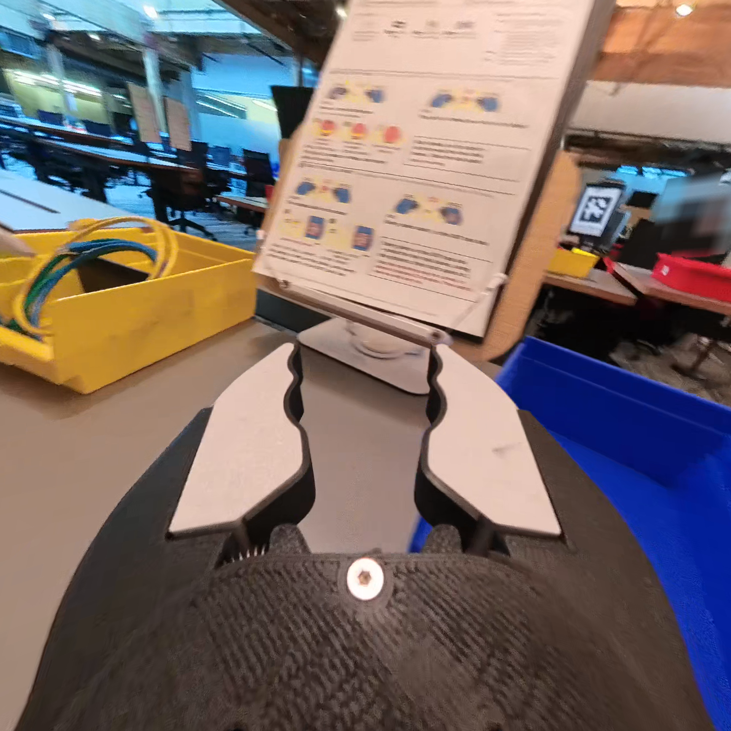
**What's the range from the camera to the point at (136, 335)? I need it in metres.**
0.325 m.

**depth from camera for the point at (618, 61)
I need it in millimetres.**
4641 mm.

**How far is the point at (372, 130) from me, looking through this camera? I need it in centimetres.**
36.5 cm.

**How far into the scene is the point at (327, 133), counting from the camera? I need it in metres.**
0.381 m.

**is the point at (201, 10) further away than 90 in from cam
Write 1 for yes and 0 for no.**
1

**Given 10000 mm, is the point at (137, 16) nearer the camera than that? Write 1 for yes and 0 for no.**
1

